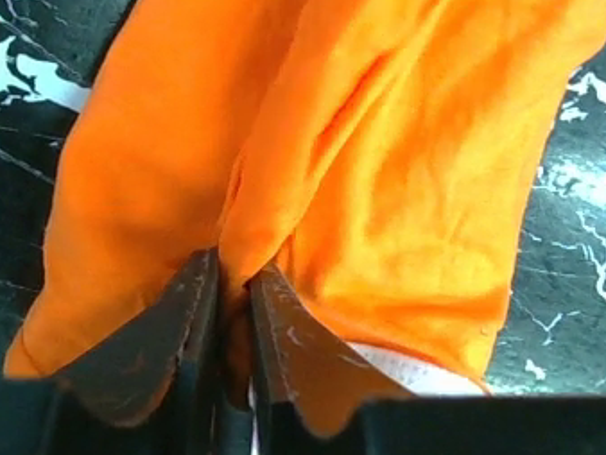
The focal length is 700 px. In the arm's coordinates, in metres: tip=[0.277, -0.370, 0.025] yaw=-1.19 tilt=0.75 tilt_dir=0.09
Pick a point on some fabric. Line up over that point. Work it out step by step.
Fabric: pixel (355, 34)
Spot straight below the gripper: (232, 274)
Gap right in the image ≈ 0.017 m
Gap up in the image ≈ 0.049 m
Image right, in the arm's axes = (cos(yaw), sin(yaw)) = (cos(-1.19), sin(-1.19)) = (0.372, -0.928)
Image up, in the arm's axes = (-sin(yaw), cos(yaw)) = (0.928, 0.372)
Move = gap right · image right + gap up · image up = 0.017 · (0.372, -0.928) + 0.049 · (0.928, 0.372) = (0.052, 0.002) m
Target = tip + move = (0.277, -0.370) + (0.052, 0.002) = (0.329, -0.368) m
Length of the move = √(0.052² + 0.002²) = 0.052 m
Lined up to begin with (within 0.02 m)? 0.052 ≥ 0.02, so no
